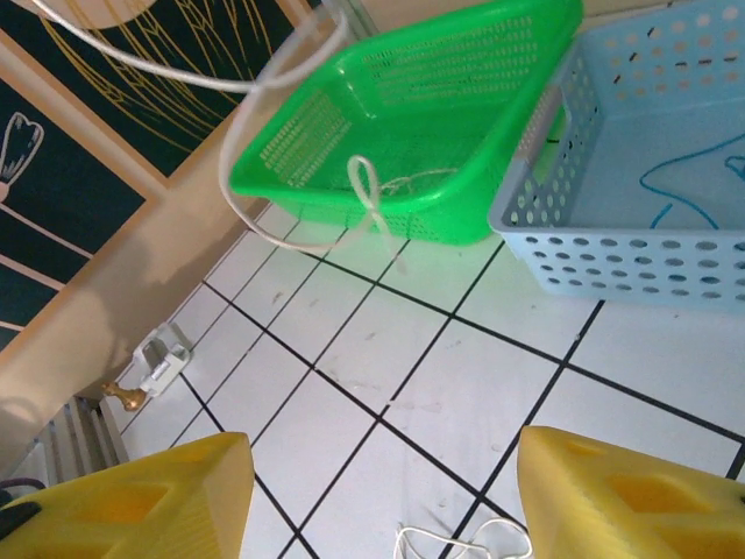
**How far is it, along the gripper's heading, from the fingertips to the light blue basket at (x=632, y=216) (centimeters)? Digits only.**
25.1

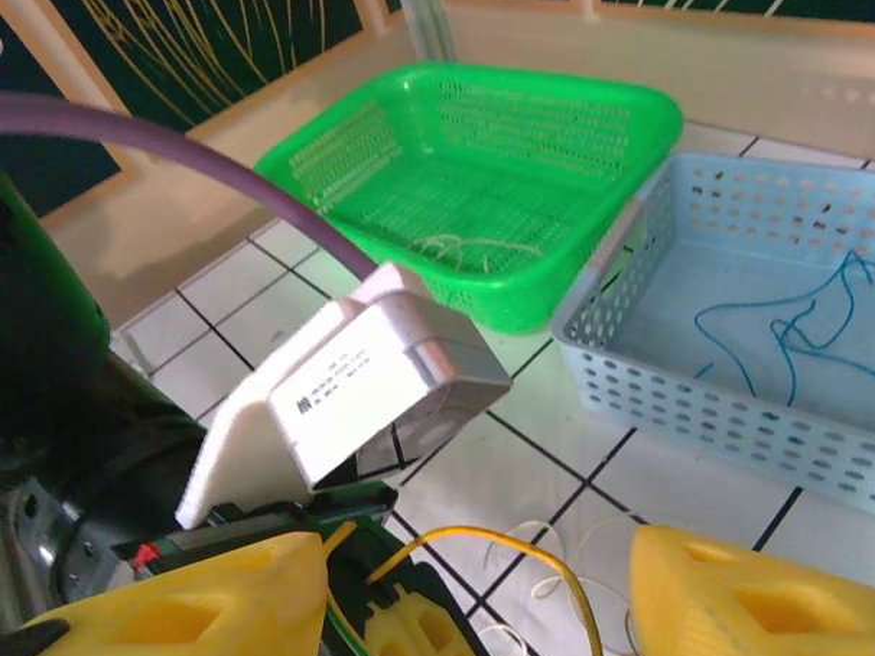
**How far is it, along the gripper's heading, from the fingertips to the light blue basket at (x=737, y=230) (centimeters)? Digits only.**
37.9

